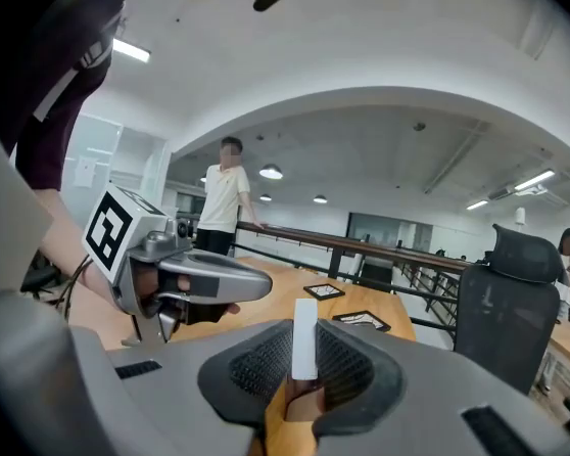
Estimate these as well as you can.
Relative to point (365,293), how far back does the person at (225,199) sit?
roughly 0.73 meters
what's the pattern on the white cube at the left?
black and white square fiducial tag
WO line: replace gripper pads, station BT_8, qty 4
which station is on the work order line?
BT_8
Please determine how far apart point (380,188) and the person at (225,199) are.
roughly 5.48 meters
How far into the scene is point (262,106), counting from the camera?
roughly 1.39 meters
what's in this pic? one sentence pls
A gripper's jaws hold a small white block over a wooden table in an office, with another handheld gripper at left and a person standing by a railing behind.
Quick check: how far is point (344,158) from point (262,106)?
roughly 3.33 meters
